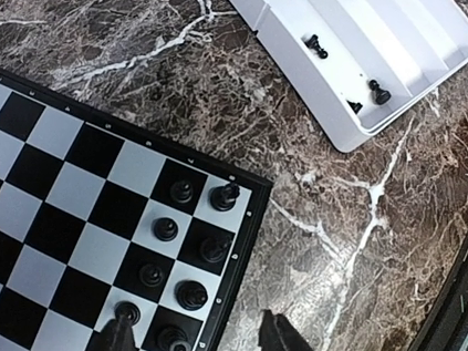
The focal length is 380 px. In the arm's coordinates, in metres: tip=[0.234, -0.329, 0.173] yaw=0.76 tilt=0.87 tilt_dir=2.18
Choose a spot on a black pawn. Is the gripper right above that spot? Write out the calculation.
Black pawn: at (224, 196)
Spot straight below the gripper: (157, 313)
Error right in the image ≈ 0.042 m
Error up in the image ≈ 0.075 m
Image right, in the arm's axes = (cos(yaw), sin(yaw)) = (cos(0.76), sin(0.76)) = (0.725, 0.689)
Image up, in the arm's axes = (-sin(yaw), cos(yaw)) = (-0.689, 0.725)
Move = error right × image right + error up × image up = 0.042 × (0.725, 0.689) + 0.075 × (-0.689, 0.725) = (-0.021, 0.083) m
Target = tip + move = (0.234, -0.329) + (-0.021, 0.083) = (0.213, -0.246) m
Distance to move = √((-0.021)² + 0.083²) = 0.086 m
Lined up (within 0.02 m)? 0.086 ≥ 0.02, so no
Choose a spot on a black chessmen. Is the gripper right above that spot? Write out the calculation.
Black chessmen: at (191, 296)
Spot straight below the gripper: (157, 313)
Error right in the image ≈ 0.021 m
Error up in the image ≈ 0.010 m
Image right, in the arm's axes = (cos(yaw), sin(yaw)) = (cos(0.76), sin(0.76)) = (0.725, 0.689)
Image up, in the arm's axes = (-sin(yaw), cos(yaw)) = (-0.689, 0.725)
Move = error right × image right + error up × image up = 0.021 × (0.725, 0.689) + 0.010 × (-0.689, 0.725) = (0.008, 0.022) m
Target = tip + move = (0.234, -0.329) + (0.008, 0.022) = (0.242, -0.307) m
Distance to move = √(0.008² + 0.022²) = 0.023 m
Lined up (within 0.02 m)? 0.023 ≥ 0.02, so no
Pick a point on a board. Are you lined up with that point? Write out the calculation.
Board: at (32, 240)
Spot straight below the gripper: (157, 313)
Error right in the image ≈ -0.082 m
Error up in the image ≈ 0.042 m
Image right, in the arm's axes = (cos(yaw), sin(yaw)) = (cos(0.76), sin(0.76)) = (0.725, 0.689)
Image up, in the arm's axes = (-sin(yaw), cos(yaw)) = (-0.689, 0.725)
Move = error right × image right + error up × image up = -0.082 × (0.725, 0.689) + 0.042 × (-0.689, 0.725) = (-0.088, -0.026) m
Target = tip + move = (0.234, -0.329) + (-0.088, -0.026) = (0.146, -0.355) m
Distance to move = √((-0.088)² + (-0.026)²) = 0.092 m
Lined up (within 0.02 m)? 0.092 ≥ 0.02, so no
